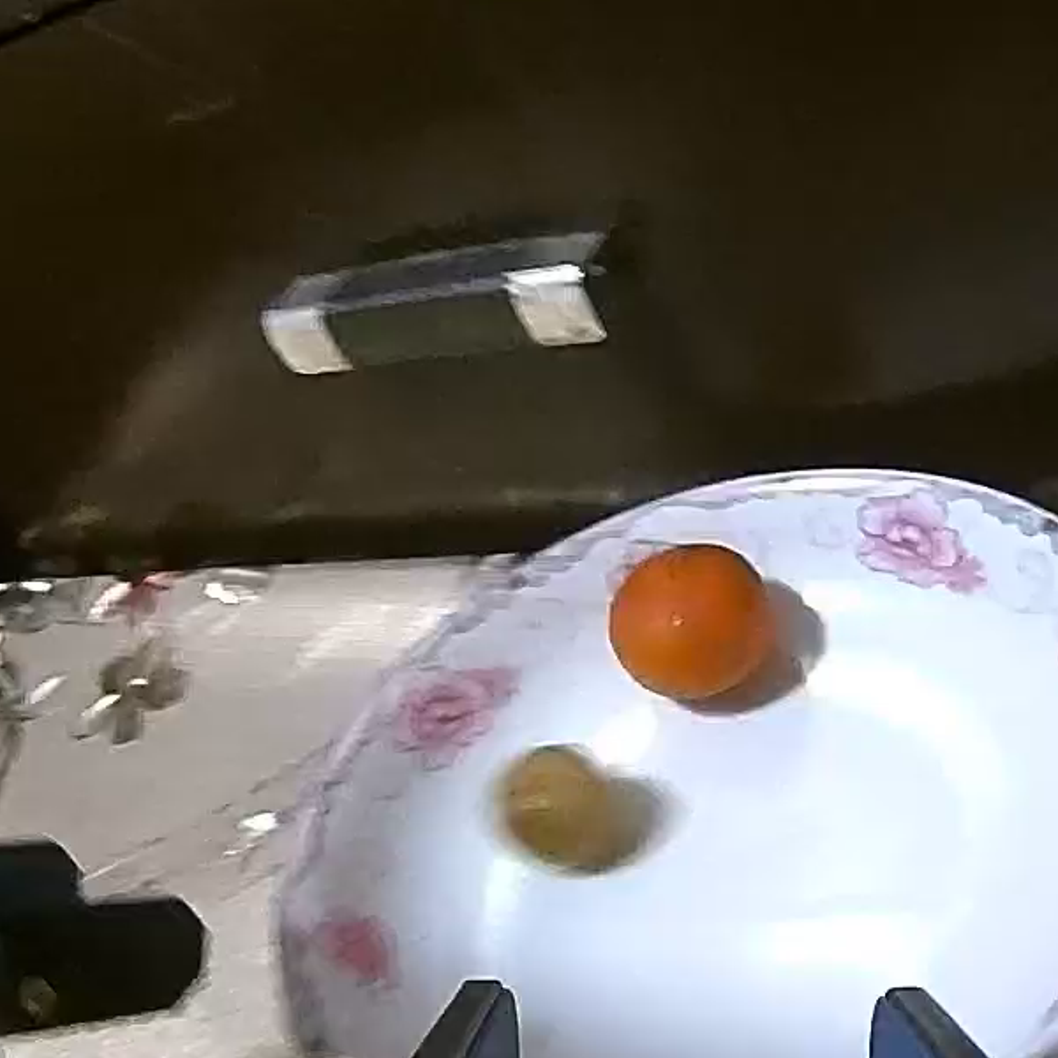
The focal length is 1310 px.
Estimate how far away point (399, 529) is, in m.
0.37
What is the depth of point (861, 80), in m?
0.24
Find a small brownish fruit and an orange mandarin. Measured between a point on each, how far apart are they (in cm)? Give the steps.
Small brownish fruit: pixel (558, 804), depth: about 26.5 cm
Orange mandarin: pixel (686, 618), depth: about 27.7 cm
Offset in the image plane: about 4.7 cm
Depth offset = 27.7 - 26.5 = 1.2 cm
Total distance = sqrt(offset in the image plane^2 + depth offset^2) = sqrt(4.7^2 + 1.2^2) = 4.9 cm
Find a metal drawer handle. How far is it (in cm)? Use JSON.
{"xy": [438, 302], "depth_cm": 28.9}
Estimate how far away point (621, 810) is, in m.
0.28
